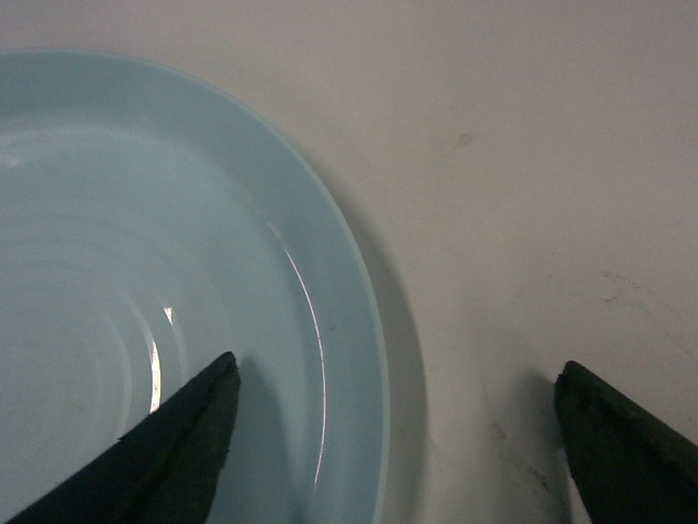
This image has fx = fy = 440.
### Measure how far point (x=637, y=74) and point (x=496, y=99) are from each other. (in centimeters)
4.6 cm

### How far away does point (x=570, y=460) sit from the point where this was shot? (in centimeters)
9.3 cm

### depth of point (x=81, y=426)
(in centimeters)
10.0 cm

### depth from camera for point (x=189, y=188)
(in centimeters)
12.0 cm

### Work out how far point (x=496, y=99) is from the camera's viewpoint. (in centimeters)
13.3 cm

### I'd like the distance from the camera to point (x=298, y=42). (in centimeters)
14.0 cm

